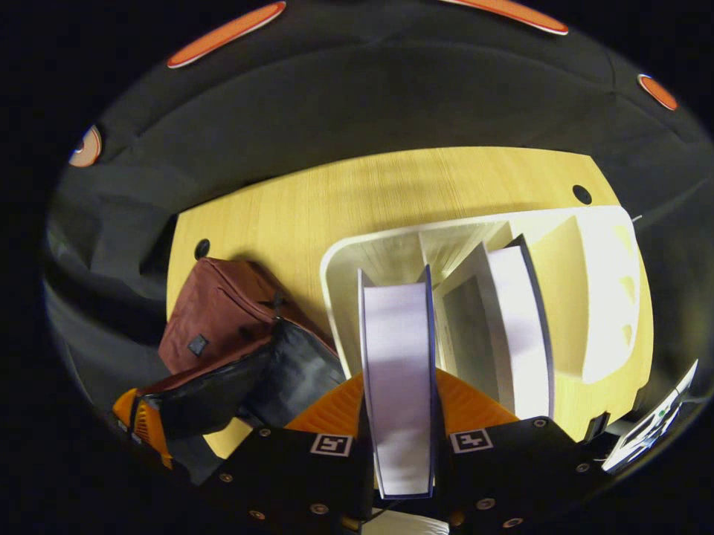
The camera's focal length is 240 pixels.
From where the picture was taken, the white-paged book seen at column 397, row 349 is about 0.101 metres away.
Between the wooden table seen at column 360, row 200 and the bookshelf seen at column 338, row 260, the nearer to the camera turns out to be the bookshelf.
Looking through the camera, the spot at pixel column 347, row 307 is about 0.231 metres away.
